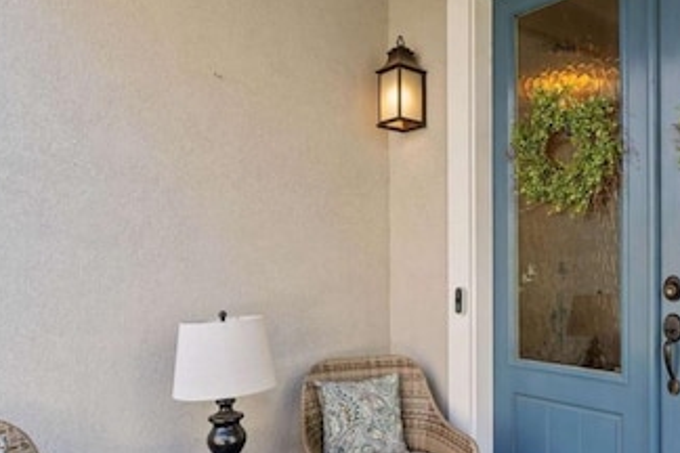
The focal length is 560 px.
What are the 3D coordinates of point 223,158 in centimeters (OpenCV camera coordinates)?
(-48, -29, 264)

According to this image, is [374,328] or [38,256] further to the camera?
[374,328]

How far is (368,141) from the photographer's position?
3.09 metres

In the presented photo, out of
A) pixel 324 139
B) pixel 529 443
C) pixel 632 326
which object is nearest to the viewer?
pixel 632 326

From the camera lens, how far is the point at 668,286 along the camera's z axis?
6.51 ft

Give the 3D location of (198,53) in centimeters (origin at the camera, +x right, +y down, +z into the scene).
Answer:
(-57, -73, 261)

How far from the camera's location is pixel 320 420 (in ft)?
8.40

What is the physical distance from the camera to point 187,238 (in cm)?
253

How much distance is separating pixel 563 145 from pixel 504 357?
1.04 metres

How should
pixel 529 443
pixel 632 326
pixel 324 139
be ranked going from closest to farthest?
pixel 632 326 → pixel 529 443 → pixel 324 139

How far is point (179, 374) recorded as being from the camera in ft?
7.04

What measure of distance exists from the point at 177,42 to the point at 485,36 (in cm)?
141

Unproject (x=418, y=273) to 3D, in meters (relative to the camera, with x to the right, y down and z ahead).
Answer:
(0.44, 0.25, 2.95)

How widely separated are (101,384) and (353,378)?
1.07 m

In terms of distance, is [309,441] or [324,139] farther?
[324,139]

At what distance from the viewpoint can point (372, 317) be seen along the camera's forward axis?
305 centimetres

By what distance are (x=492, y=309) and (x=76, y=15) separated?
211 cm

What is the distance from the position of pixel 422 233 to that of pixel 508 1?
1233 millimetres

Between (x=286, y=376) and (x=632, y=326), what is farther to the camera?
(x=286, y=376)

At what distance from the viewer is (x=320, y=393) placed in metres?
2.57

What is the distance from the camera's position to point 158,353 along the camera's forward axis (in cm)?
243

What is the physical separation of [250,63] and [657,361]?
2.19m

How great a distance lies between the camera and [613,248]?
2.20m
